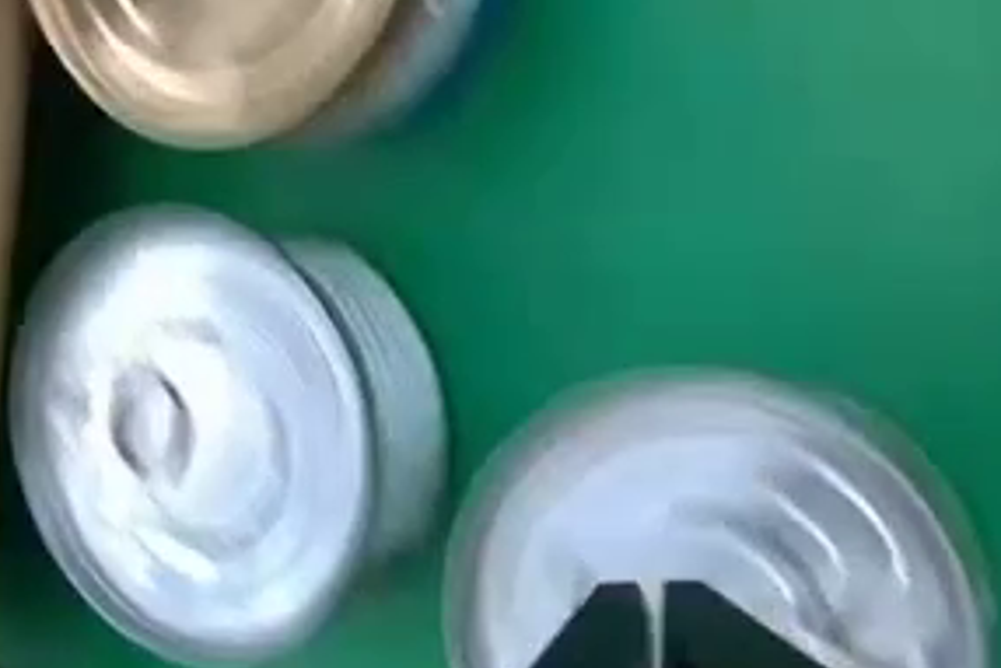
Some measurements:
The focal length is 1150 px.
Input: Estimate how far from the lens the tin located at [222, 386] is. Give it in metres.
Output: The camera is 0.218 metres from the tin located at [222, 386].
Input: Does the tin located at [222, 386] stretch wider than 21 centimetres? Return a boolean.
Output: false
